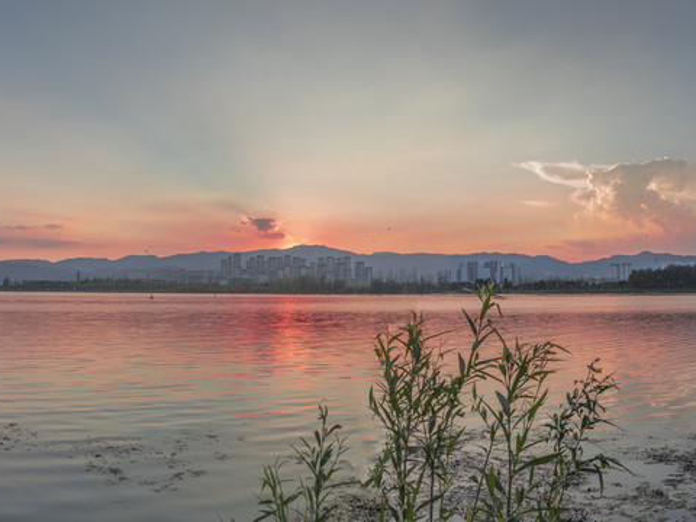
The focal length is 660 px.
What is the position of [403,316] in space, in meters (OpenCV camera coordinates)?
(5.77, 5.62, 65.80)

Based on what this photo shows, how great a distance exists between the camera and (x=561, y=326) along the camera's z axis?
45.8 meters

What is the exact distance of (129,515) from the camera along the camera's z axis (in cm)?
919

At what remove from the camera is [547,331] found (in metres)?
41.8

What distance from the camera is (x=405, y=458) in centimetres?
490

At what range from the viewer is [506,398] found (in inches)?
178

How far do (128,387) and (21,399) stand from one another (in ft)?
9.00

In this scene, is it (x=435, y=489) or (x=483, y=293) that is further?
(x=435, y=489)

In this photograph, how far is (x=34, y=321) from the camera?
5830 cm

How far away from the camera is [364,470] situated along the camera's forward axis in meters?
11.0

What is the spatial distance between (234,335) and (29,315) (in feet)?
118

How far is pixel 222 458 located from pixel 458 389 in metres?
8.17

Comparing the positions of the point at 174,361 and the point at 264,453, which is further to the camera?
the point at 174,361

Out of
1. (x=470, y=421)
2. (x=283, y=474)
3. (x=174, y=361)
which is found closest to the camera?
(x=283, y=474)

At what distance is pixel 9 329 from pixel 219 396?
111 feet

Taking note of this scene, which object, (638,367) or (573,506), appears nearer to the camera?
(573,506)

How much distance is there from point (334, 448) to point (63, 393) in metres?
10.7

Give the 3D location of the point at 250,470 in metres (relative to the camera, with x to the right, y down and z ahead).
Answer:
(-1.55, 3.45, 11.22)

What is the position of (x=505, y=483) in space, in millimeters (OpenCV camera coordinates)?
(2360, 3333, 9580)

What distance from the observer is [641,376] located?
20447mm

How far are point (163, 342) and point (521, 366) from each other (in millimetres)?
33736

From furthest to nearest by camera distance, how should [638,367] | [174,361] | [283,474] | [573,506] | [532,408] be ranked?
[174,361] → [638,367] → [283,474] → [573,506] → [532,408]

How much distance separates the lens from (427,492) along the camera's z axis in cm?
961
